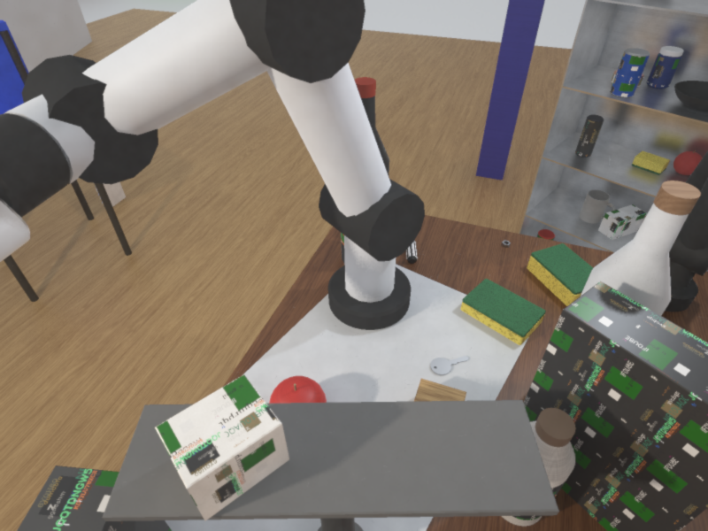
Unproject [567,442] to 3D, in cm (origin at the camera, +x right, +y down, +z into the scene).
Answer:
(18.2, 15.0, 38.9)

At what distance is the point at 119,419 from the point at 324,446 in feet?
4.27

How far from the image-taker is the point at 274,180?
2.43 meters

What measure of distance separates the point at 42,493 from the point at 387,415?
0.26m

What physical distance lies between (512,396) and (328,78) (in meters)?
0.45

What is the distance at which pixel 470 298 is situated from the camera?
68.7 cm

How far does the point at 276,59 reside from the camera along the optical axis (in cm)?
35.5

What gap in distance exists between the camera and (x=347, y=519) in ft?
1.23

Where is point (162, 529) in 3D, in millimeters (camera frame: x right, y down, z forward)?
(-169, 233, 403)

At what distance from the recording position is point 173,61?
0.39 m

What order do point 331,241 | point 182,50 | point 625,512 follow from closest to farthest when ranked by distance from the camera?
point 182,50 < point 625,512 < point 331,241

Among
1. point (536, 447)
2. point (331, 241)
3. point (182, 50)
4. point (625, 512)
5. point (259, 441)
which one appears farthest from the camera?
point (331, 241)

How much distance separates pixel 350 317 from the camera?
2.167 ft

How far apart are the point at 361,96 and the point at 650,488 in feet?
1.73

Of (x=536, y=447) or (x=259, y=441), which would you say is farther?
(x=536, y=447)

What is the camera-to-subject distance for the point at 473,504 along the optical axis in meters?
0.30

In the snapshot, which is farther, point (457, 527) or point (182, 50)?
point (457, 527)

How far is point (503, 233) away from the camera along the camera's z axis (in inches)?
33.51

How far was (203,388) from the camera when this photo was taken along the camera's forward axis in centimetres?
146.1

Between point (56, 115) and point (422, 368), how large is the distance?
0.50 metres

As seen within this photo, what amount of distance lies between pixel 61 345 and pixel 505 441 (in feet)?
5.60

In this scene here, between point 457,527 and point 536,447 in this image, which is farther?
point 457,527

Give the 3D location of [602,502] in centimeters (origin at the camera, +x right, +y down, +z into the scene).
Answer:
(24.8, 23.7, 45.8)
